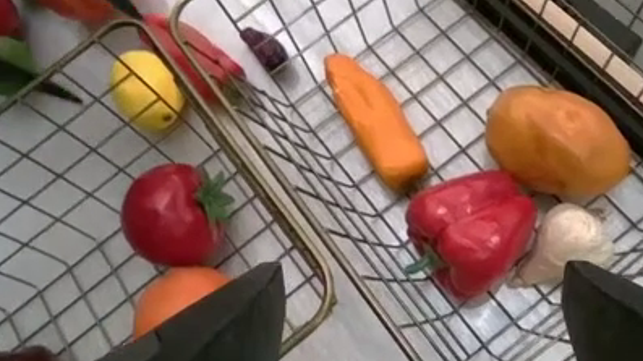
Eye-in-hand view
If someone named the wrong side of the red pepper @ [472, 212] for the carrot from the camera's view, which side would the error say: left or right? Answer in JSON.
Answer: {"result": "right"}
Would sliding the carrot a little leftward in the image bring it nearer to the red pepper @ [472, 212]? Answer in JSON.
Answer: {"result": "no"}
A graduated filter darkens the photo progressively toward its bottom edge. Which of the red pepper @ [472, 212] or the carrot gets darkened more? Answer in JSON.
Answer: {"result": "the red pepper"}
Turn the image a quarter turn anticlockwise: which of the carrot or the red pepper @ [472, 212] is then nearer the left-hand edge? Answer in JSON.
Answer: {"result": "the carrot"}
